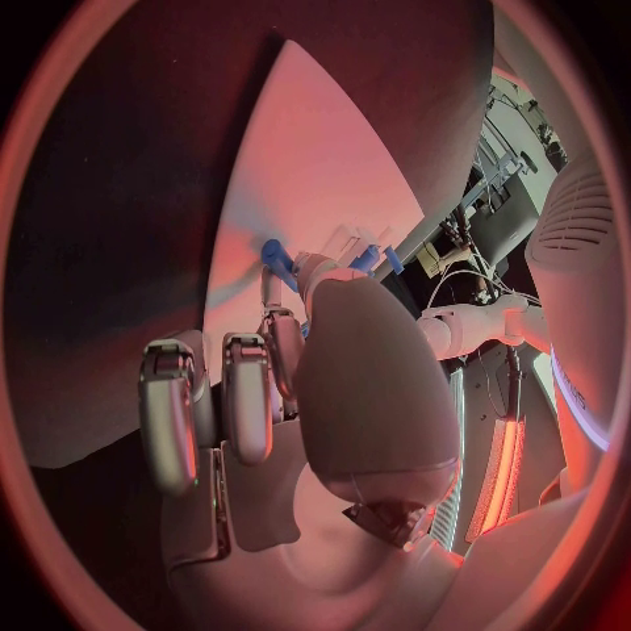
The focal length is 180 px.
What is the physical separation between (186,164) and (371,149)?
0.106m

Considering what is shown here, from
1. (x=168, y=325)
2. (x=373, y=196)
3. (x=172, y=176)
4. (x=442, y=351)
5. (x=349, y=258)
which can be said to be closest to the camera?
(x=172, y=176)

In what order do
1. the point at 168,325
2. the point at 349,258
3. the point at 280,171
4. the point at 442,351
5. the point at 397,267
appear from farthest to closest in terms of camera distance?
the point at 442,351 > the point at 397,267 > the point at 349,258 > the point at 168,325 > the point at 280,171

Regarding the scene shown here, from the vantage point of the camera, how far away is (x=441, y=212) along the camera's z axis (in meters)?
0.399

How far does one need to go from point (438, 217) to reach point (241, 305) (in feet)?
1.911

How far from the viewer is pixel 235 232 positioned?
3.45 inches

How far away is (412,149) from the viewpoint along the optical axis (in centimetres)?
11.3

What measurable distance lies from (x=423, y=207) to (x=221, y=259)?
33.8 cm

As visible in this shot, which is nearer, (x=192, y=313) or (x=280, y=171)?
(x=280, y=171)

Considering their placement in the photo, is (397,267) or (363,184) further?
(397,267)

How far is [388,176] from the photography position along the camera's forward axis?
0.128 meters

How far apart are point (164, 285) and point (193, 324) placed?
5.1cm

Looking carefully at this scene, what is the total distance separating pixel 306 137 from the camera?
0.067 meters

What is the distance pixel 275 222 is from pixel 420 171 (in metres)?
0.175

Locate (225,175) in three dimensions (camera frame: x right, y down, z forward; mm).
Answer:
(-37, -49, 63)

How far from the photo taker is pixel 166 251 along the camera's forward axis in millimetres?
70

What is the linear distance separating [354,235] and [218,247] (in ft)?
0.378

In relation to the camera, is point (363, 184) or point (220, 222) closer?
point (220, 222)

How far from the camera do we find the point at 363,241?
0.167 metres

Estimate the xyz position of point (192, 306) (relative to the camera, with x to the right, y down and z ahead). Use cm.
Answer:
(-8.8, -0.5, 11.4)

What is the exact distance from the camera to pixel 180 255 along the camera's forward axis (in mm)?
78

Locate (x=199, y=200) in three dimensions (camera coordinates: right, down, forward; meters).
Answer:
(-0.050, -0.041, 0.064)

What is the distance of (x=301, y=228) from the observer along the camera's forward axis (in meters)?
0.122
